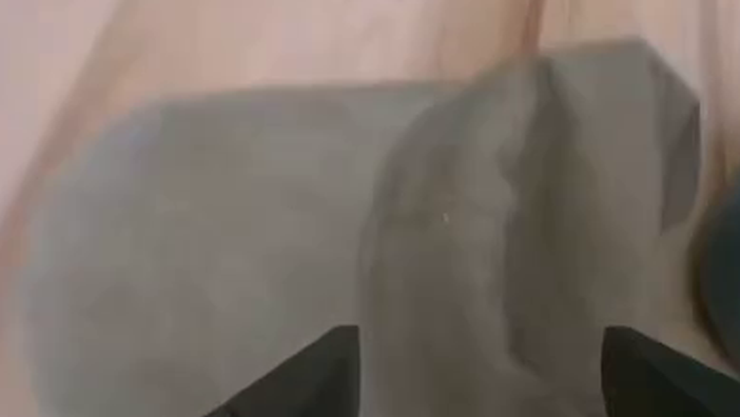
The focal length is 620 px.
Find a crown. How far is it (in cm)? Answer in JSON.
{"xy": [463, 263], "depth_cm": 12.2}
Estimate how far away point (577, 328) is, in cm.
12.6
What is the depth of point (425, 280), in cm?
12.5
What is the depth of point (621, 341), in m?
0.100
